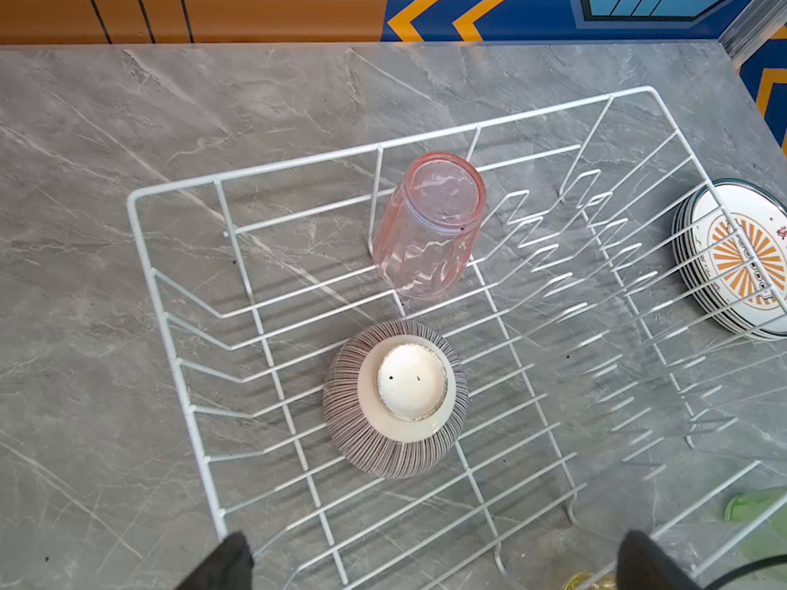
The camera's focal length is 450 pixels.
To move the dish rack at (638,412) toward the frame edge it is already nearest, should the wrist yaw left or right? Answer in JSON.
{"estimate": "left"}
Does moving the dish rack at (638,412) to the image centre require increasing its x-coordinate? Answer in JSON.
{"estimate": "no"}
